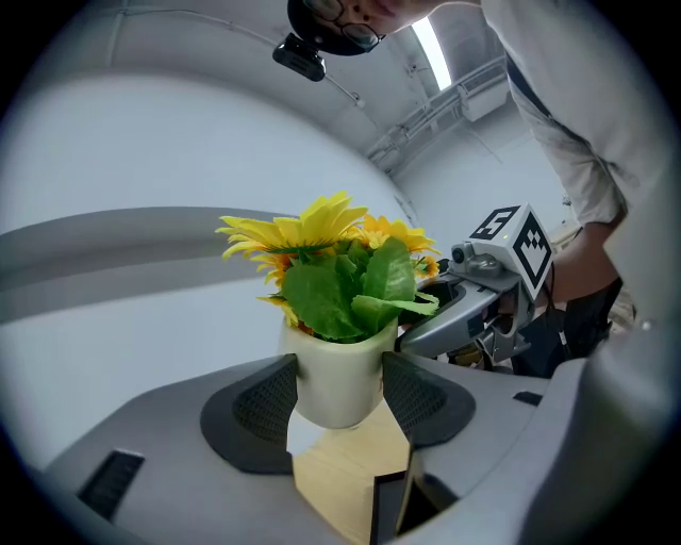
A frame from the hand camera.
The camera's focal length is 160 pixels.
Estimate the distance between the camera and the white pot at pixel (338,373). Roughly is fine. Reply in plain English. It's 3 inches away.
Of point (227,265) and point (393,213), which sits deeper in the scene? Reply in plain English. I'd go with point (393,213).
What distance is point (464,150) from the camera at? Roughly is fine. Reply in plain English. Close to 81 inches.
